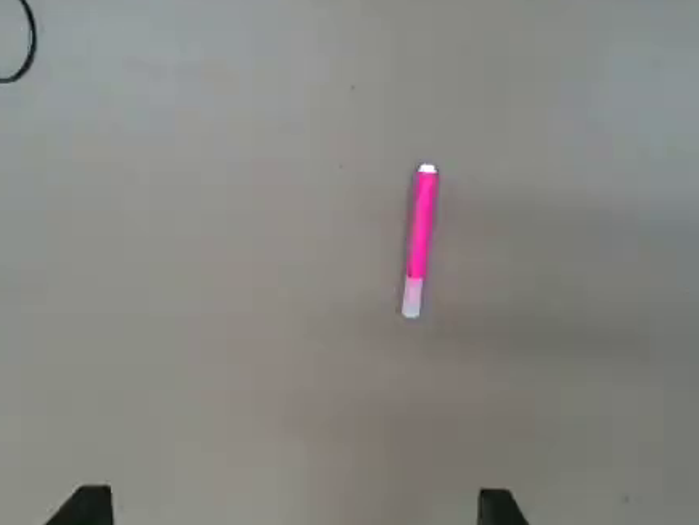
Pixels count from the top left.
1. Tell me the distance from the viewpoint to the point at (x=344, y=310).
roughly 560 millimetres
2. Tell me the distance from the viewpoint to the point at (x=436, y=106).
roughly 523 millimetres
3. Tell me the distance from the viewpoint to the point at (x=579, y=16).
roughly 509 millimetres
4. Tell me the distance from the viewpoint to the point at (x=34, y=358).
roughly 572 millimetres
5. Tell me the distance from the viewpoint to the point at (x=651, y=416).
roughly 583 millimetres
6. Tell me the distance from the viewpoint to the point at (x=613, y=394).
roughly 578 millimetres
